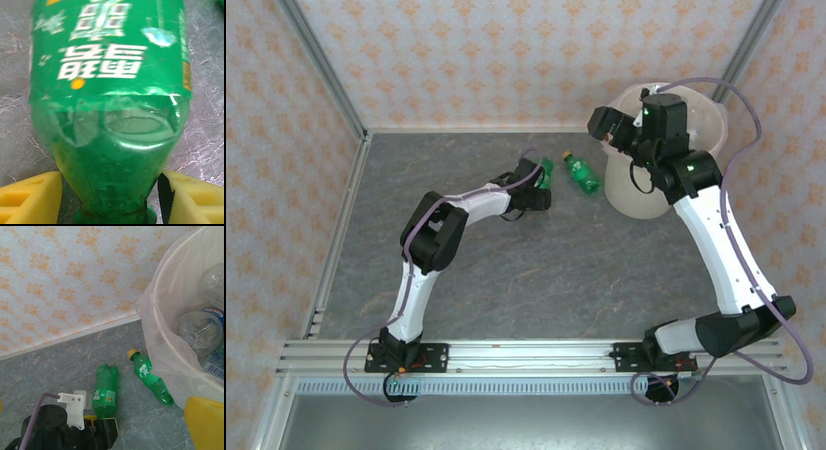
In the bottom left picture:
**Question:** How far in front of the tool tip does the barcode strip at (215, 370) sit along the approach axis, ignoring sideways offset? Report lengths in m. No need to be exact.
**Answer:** It's 0.15 m.

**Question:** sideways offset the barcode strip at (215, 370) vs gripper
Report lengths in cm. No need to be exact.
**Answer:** It comes to 18 cm right.

